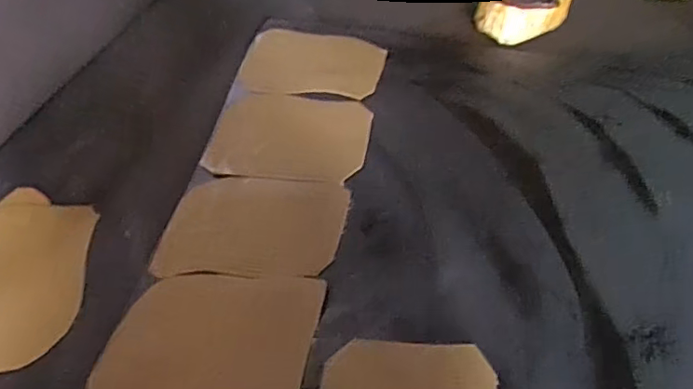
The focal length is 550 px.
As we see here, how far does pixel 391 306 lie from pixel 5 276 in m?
0.498

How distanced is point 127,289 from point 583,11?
98.4 centimetres

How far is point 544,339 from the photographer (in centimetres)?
55.7

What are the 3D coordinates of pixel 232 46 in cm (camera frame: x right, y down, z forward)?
(-21.1, -27.3, 102.2)

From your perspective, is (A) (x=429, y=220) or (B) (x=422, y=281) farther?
(A) (x=429, y=220)

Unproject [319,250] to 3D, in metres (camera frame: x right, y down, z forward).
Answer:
(-0.034, 0.069, 0.677)

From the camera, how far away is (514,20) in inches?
40.41

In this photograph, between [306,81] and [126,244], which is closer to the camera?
[126,244]

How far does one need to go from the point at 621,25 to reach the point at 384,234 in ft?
2.277

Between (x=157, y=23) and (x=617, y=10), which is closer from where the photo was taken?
(x=157, y=23)

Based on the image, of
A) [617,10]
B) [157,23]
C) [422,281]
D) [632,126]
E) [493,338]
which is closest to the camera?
[493,338]

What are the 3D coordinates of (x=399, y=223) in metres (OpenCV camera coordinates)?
(0.067, 0.037, 0.702)

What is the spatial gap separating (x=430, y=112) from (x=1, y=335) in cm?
64.5

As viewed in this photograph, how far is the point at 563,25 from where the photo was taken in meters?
1.085

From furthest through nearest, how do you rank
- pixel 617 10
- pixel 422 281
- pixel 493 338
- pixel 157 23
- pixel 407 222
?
pixel 617 10 → pixel 157 23 → pixel 407 222 → pixel 422 281 → pixel 493 338

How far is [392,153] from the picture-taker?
799 mm

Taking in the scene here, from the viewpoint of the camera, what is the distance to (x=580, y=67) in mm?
978

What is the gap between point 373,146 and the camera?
0.806 m

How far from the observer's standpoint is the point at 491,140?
81.7cm

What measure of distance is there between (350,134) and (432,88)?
171 millimetres

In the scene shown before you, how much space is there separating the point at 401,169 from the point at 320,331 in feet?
0.923

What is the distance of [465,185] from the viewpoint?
0.750 metres

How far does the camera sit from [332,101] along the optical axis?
2.844 ft
